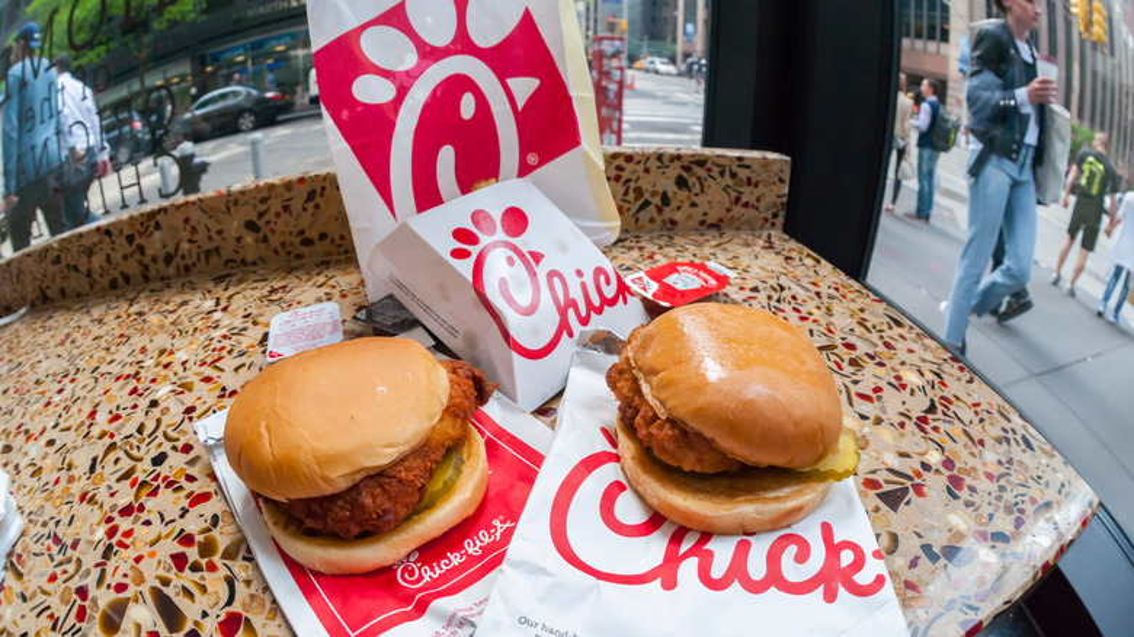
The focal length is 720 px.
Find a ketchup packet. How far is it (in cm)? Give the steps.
Location: (679, 282)
Endpoints: (630, 287), (732, 277)
Span in pixels = √((732 - 630)² + (287 - 277)²) = 102 px
Actual span ≈ 6.6 cm
Depth = focal length × actual span / span in pixels = 720 × 6.6 / 102 = 46.6 cm
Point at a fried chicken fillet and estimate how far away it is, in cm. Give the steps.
Location: (401, 474)
Endpoints: (306, 533), (495, 384)
Span in pixels = √((495 - 306)² + (533 - 384)²) = 241 px
Actual span ≈ 10.1 cm
Depth = focal length × actual span / span in pixels = 720 × 10.1 / 241 = 30.2 cm
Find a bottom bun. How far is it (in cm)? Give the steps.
Location: (393, 538)
Endpoints: (294, 559), (486, 486)
Span in pixels = √((486 - 294)² + (559 - 486)²) = 205 px
Actual span ≈ 8.6 cm
Depth = focal length × actual span / span in pixels = 720 × 8.6 / 205 = 30.2 cm
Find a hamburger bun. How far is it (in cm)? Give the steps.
Location: (358, 442)
Endpoints: (230, 460), (480, 437)
Span in pixels = √((480 - 230)² + (460 - 437)²) = 251 px
Actual span ≈ 10.8 cm
Depth = focal length × actual span / span in pixels = 720 × 10.8 / 251 = 31.0 cm
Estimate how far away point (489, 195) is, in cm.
42.1
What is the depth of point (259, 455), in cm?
30.0
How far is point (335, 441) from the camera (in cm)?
29.8
